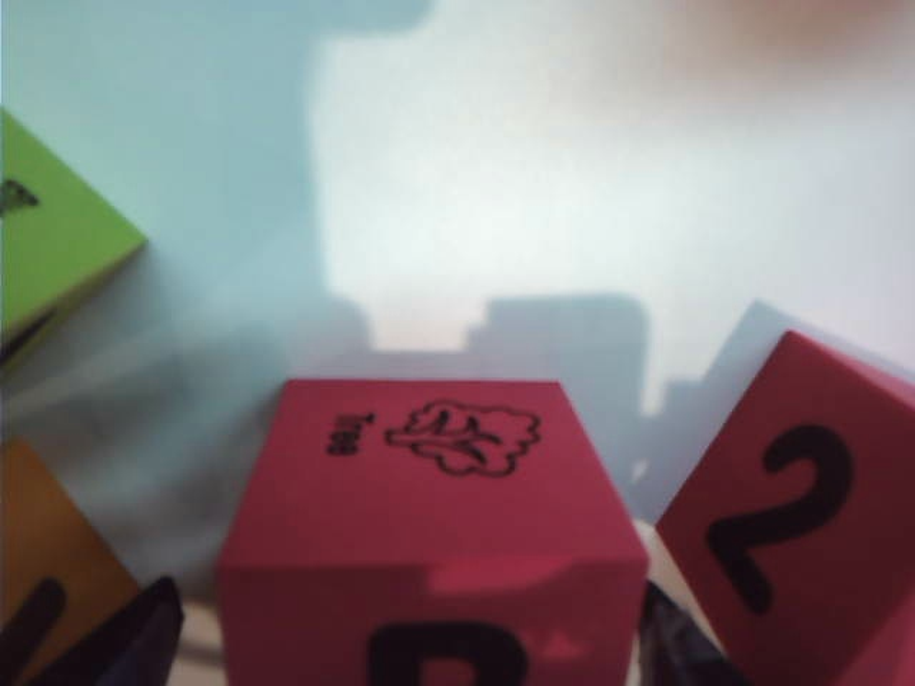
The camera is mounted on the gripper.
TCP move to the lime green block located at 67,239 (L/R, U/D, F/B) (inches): 1.7 left, 1.9 up and 0.7 forward
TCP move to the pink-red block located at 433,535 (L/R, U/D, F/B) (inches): 0.2 right, 0.8 up and 0.3 back
